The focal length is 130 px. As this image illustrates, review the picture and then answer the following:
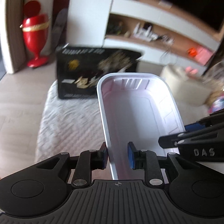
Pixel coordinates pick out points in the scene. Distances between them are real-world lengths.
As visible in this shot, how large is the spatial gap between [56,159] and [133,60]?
0.338 m

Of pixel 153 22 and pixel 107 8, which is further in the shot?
pixel 153 22

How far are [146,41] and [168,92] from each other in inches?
65.04

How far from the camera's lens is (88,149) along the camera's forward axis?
0.286 meters

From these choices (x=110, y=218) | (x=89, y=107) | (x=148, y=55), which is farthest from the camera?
(x=148, y=55)

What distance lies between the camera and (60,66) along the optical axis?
298 millimetres

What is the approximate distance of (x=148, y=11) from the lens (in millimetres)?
1099

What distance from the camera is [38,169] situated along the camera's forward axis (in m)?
0.065

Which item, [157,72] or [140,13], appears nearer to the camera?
[140,13]

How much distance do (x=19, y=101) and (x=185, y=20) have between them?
2.015 metres

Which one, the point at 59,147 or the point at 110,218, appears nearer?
the point at 110,218

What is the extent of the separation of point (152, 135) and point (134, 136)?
1.12 inches

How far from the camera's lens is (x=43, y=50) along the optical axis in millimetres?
1211

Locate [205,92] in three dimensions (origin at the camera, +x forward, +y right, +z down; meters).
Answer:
(0.425, 0.384, -0.083)

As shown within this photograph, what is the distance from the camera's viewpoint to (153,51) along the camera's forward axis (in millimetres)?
1509

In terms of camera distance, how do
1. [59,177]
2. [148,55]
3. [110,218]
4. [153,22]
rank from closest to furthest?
1. [110,218]
2. [59,177]
3. [153,22]
4. [148,55]

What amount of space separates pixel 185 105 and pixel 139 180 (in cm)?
50.5

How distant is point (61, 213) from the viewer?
37mm

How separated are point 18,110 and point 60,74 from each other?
28.19 inches

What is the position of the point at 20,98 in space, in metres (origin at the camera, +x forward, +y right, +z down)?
(0.832, -0.728, -0.110)

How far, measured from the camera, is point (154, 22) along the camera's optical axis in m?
1.210

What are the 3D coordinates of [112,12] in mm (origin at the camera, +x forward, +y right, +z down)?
(1121, -13, -1103)

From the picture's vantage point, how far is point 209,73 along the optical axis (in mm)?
488
